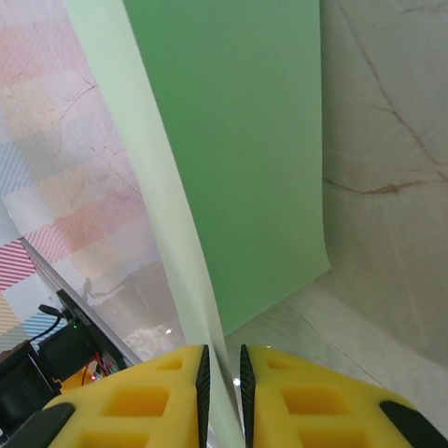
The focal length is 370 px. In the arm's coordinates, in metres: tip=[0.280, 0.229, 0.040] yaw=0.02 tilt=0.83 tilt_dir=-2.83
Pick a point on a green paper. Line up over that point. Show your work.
Green paper: at (232, 65)
Going straight down, the gripper lands at: (301, 295)
Error right in the picture ≈ -0.013 m
Error up in the picture ≈ 0.066 m
Picture right, in the arm's axes = (cos(yaw), sin(yaw)) = (cos(0.02), sin(0.02)) = (1.000, 0.020)
Picture up, in the arm's axes = (-sin(yaw), cos(yaw)) = (-0.020, 1.000)
Move = error right × picture right + error up × picture up = -0.013 × (1.000, 0.020) + 0.066 × (-0.020, 1.000) = (-0.014, 0.066) m
Target = tip + move = (0.280, 0.229) + (-0.014, 0.066) = (0.266, 0.295) m
Distance to move = √((-0.014)² + 0.066²) = 0.067 m
Already lined up (within 0.02 m)? 0.067 ≥ 0.02, so no
